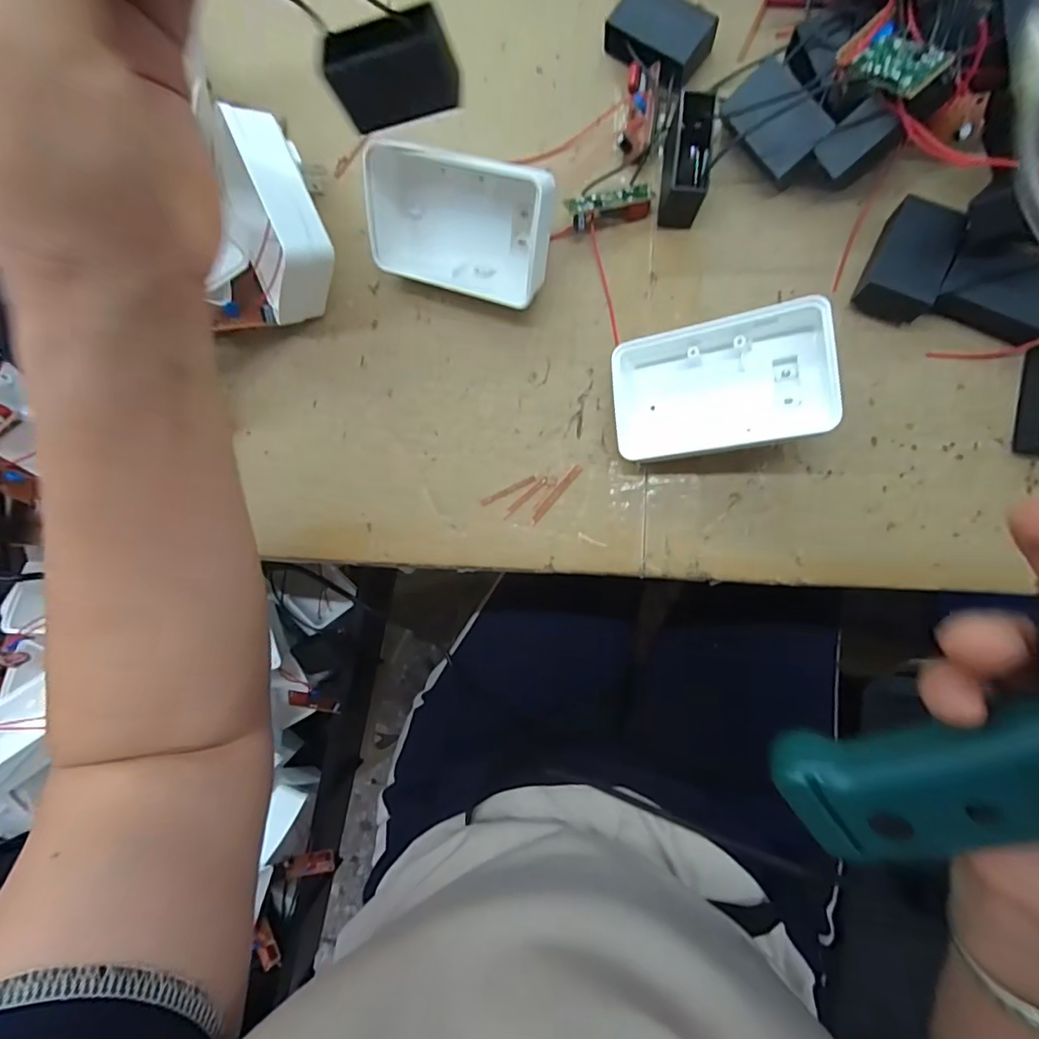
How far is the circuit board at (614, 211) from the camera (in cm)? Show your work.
Edge pixels: (568, 211), (653, 193)
Real span ≈ 4.4 cm
Apparent span = √((653 - 568)² + (211 - 193)²) = 87 px
Focal length ≈ 530 px
Distance from the camera = focal length · real span / apparent span = 530 · 4.4 / 87 = 26.8 cm
